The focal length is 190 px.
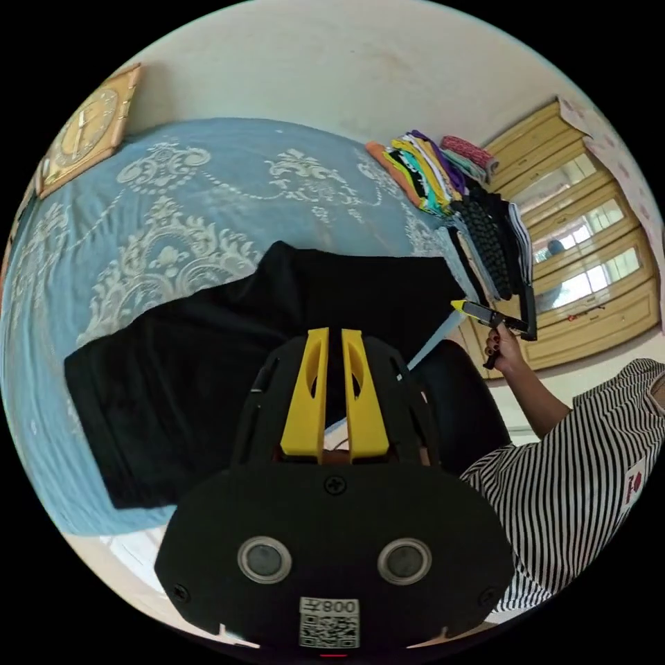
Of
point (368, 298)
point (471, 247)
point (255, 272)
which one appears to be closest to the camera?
point (255, 272)

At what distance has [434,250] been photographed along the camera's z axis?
23.99 inches

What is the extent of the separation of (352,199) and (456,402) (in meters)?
0.599

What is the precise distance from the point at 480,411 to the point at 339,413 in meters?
0.365

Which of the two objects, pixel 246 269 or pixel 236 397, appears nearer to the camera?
pixel 236 397

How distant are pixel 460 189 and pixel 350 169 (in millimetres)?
429

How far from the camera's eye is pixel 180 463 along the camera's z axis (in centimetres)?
14.4

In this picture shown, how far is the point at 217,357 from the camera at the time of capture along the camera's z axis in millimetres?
204

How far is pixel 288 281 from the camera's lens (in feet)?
0.880

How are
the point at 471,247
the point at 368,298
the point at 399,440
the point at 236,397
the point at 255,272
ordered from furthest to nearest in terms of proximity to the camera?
the point at 471,247 → the point at 368,298 → the point at 255,272 → the point at 236,397 → the point at 399,440

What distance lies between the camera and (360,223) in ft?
1.440

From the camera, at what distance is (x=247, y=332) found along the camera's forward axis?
0.230m

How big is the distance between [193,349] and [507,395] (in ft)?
7.234

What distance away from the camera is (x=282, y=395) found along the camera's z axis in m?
0.079

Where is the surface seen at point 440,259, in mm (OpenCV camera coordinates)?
(370, -283, 599)

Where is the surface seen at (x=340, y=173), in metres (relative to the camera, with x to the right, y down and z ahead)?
(0.012, -0.517, 0.477)

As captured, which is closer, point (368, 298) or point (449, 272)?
point (368, 298)

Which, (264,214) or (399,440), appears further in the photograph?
(264,214)

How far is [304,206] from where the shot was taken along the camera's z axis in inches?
14.42

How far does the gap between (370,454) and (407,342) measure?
1.195 ft

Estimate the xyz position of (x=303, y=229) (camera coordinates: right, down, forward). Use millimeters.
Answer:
(-65, -217, 347)

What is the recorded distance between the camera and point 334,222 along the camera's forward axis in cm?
39.3

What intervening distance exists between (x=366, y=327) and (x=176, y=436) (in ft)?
1.070
